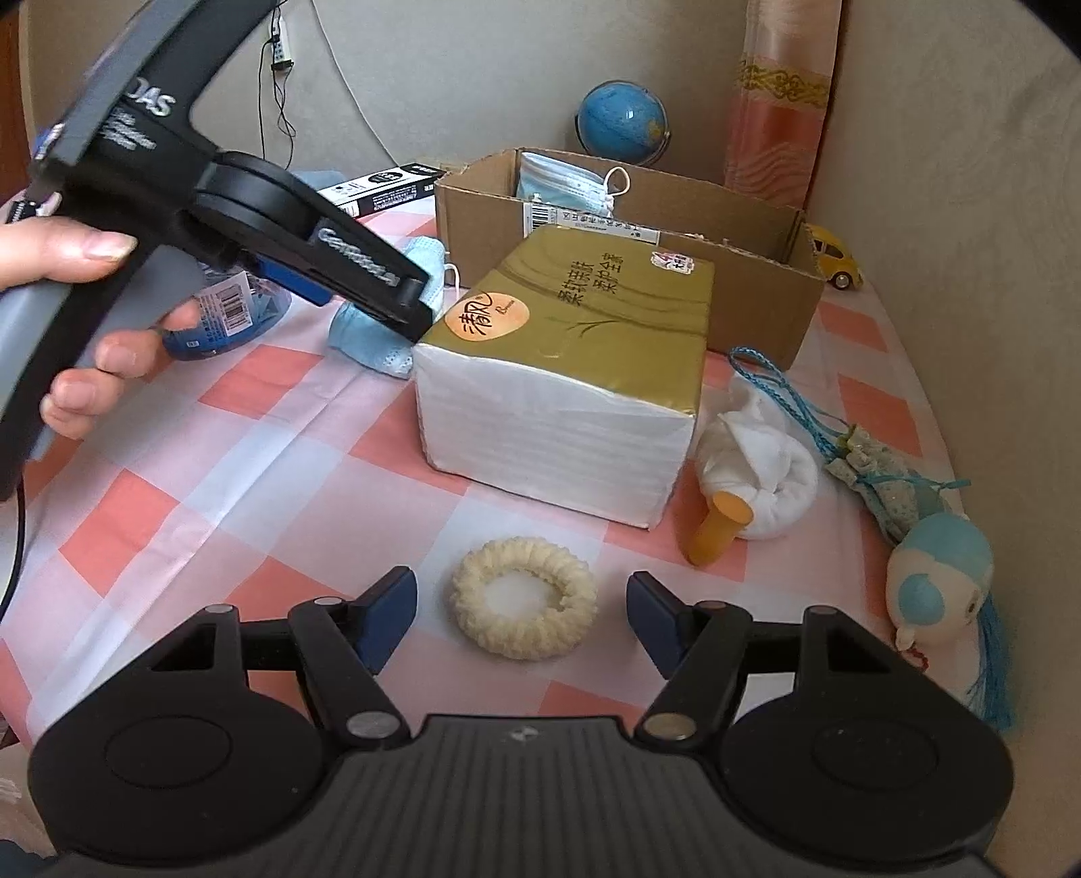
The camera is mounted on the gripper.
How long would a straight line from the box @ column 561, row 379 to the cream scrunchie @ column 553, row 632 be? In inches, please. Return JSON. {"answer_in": 3}
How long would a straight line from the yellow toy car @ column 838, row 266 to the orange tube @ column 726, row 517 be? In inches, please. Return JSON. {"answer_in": 14}
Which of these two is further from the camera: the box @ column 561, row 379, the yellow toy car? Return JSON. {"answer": "yellow toy car"}
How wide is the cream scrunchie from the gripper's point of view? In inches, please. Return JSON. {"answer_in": 2}
